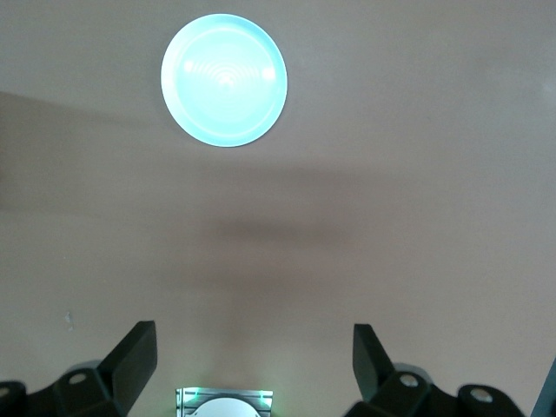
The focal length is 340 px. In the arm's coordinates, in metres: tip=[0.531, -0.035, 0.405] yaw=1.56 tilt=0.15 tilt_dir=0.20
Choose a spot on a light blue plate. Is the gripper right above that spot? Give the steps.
Light blue plate: pixel (222, 77)
Where the gripper would land: (262, 180)
Gap right in the image ≈ -0.057 m
Gap up in the image ≈ 0.161 m
Image right, in the arm's axes = (cos(yaw), sin(yaw)) = (cos(1.56), sin(1.56)) = (0.011, 1.000)
Image up, in the arm's axes = (-sin(yaw), cos(yaw)) = (-1.000, 0.011)
Move = gap right × image right + gap up × image up = -0.057 × (0.011, 1.000) + 0.161 × (-1.000, 0.011) = (-0.162, -0.055) m
Target = tip + move = (0.531, -0.035) + (-0.162, -0.055) = (0.369, -0.090) m
Distance to move = √((-0.162)² + (-0.055)²) = 0.171 m
Lined up (within 0.02 m)? 0.171 ≥ 0.02, so no
